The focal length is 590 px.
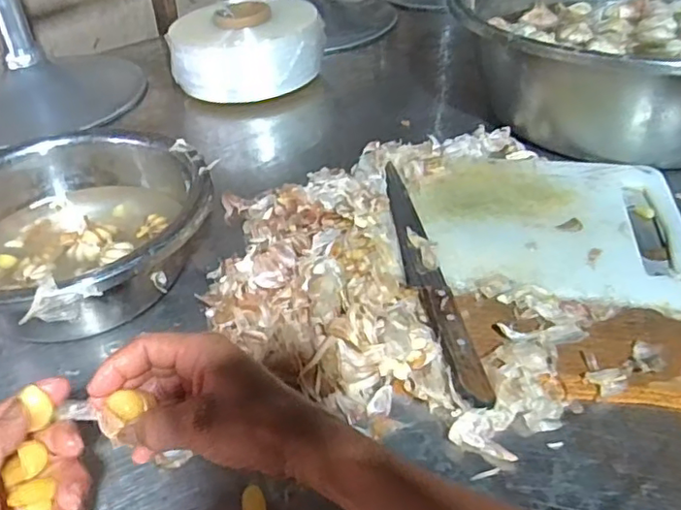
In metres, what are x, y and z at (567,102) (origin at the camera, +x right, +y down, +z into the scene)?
(0.264, -0.182, 0.724)

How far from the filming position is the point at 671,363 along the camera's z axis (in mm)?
499

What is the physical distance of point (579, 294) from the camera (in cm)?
56.5

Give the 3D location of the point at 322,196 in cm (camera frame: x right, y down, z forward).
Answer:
(-2.4, -6.6, 65.8)

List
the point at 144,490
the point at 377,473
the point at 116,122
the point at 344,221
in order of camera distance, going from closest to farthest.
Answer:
the point at 377,473 → the point at 144,490 → the point at 344,221 → the point at 116,122

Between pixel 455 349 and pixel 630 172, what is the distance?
14.75 inches

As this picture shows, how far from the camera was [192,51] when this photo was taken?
0.875 meters

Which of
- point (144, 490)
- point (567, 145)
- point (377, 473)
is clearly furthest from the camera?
point (567, 145)

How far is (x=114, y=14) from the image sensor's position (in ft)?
3.984

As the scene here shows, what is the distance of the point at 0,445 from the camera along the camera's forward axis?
1.018 feet

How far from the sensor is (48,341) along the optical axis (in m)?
0.526

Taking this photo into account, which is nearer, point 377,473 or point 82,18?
point 377,473

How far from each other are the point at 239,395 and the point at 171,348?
55 millimetres

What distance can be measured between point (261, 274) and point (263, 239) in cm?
8.8

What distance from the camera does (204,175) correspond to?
0.565 m

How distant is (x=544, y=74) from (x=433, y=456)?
19.20 inches

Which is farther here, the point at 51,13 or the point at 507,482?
the point at 51,13

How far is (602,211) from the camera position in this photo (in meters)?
0.647

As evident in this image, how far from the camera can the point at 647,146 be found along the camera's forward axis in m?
0.706

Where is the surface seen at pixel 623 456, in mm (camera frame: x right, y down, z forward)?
(199, 144, 442)

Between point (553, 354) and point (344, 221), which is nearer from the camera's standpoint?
point (553, 354)

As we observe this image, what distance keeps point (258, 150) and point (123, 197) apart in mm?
213

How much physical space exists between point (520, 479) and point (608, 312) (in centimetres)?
18.9
